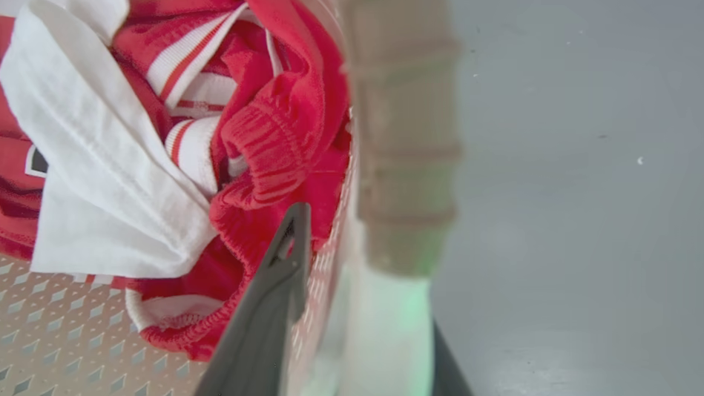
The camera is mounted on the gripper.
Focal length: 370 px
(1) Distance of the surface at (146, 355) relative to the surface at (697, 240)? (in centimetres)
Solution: approx 30.2 centimetres
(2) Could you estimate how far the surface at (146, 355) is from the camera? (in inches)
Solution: Close to 7.1 inches.
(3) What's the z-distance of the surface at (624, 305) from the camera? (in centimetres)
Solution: That's 22.6 centimetres.
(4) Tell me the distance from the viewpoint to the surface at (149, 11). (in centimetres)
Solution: 15.3 centimetres or so.
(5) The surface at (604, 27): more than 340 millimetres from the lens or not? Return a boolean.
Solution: False
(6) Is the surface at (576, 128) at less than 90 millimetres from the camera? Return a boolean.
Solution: False
